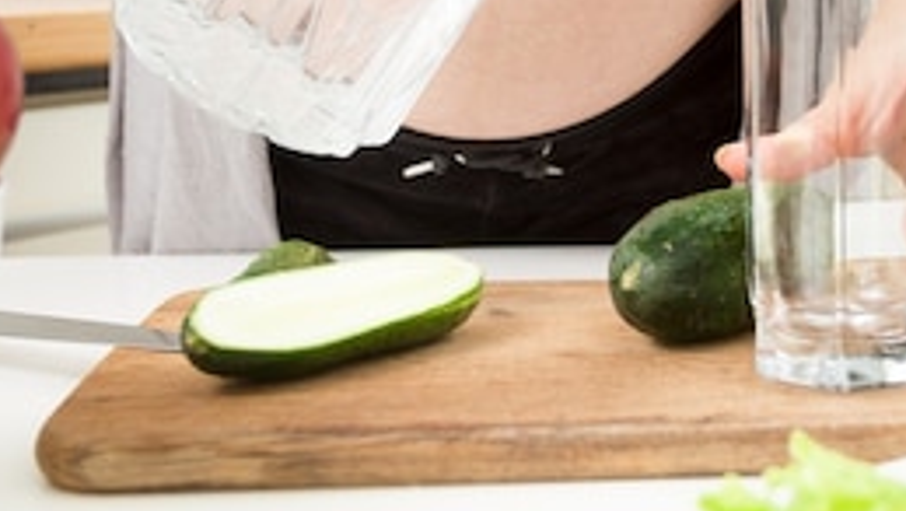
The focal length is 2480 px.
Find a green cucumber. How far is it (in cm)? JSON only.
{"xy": [330, 313], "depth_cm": 79.0}
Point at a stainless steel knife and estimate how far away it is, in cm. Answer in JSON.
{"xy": [78, 330], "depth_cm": 81.9}
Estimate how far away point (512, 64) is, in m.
1.065
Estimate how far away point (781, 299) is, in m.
0.792
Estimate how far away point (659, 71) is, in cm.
109.2
